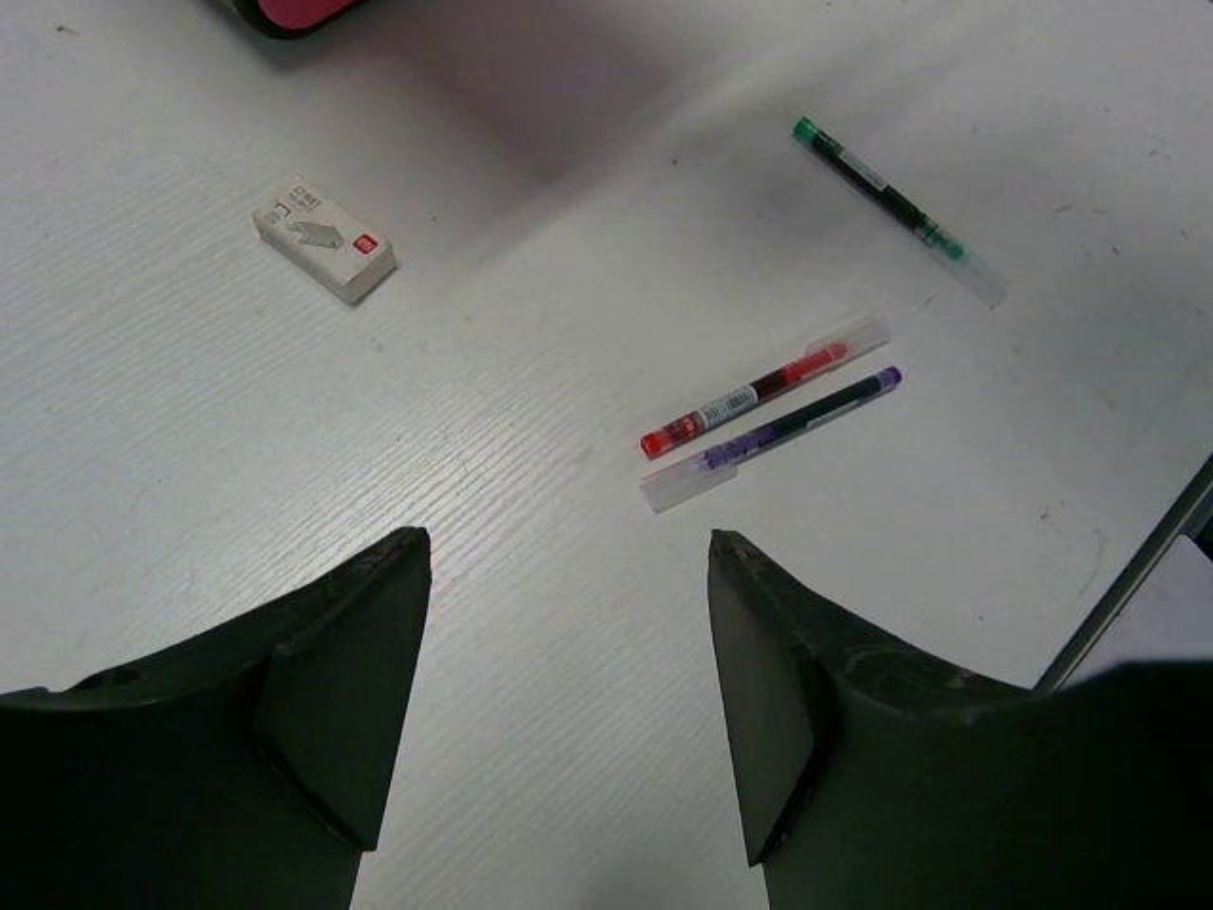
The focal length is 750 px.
Prompt: the small white eraser how wide
Answer in cm.
Response: about 3.1 cm

Prompt: If I drew a straight line from the small white eraser at [306, 226] to the red pen at [861, 336], how long would it be? Answer in cm.
Response: about 26.4 cm

Prompt: What distance separates the green pen at [975, 273] from the camera? Answer in cm.
Response: about 39.3 cm

Prompt: What size is the small white eraser along its longest edge? Answer in cm.
Response: about 5.6 cm

